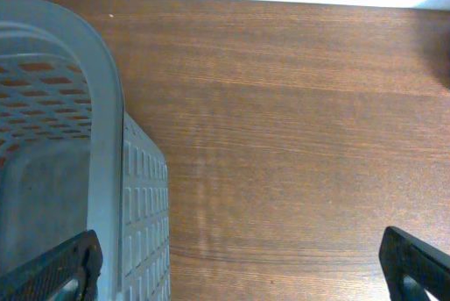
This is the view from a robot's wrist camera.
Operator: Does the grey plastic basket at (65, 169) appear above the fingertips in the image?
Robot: Yes.
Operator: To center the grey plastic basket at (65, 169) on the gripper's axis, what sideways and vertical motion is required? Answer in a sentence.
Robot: Move the gripper 27.0 cm left and 15.2 cm down.
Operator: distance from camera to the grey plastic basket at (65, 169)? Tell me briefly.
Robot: 42.9 cm.
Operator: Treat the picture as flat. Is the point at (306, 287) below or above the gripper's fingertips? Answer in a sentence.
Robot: The point at (306, 287) appears below the gripper's fingertips in the picture.
